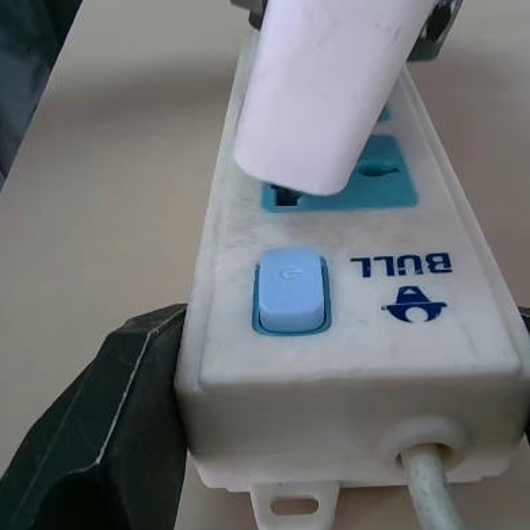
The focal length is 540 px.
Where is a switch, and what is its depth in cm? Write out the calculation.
Location: (290, 292)
Edge pixels: (258, 291), (324, 291)
Size in pixels = 324 − 258 = 66 px
True size ≈ 1.1 cm
Distance from the camera = focal length × true size ÷ size in pixels = 540 × 1.1 ÷ 66 = 9.0 cm
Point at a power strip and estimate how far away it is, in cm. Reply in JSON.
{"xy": [332, 366], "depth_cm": 8.0}
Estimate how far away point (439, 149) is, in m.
0.129
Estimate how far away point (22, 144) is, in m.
0.239
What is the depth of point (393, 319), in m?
0.086
